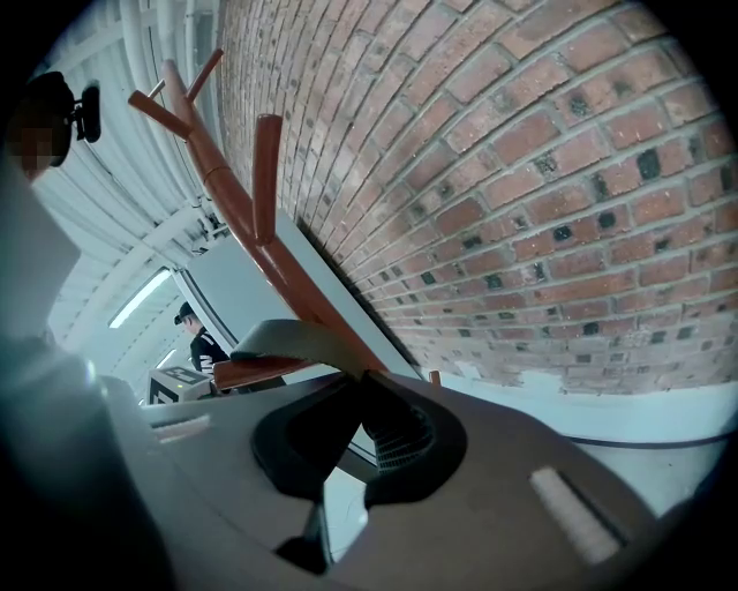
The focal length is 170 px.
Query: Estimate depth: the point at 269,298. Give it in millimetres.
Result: roughly 623 millimetres
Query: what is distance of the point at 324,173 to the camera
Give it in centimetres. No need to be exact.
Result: roughly 49 centimetres
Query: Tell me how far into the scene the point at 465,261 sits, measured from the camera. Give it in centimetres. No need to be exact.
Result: roughly 38 centimetres
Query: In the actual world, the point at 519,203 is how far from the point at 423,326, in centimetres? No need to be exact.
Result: roughly 54 centimetres
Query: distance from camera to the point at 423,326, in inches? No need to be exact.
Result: roughly 27 inches
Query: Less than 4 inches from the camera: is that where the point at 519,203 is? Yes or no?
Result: no
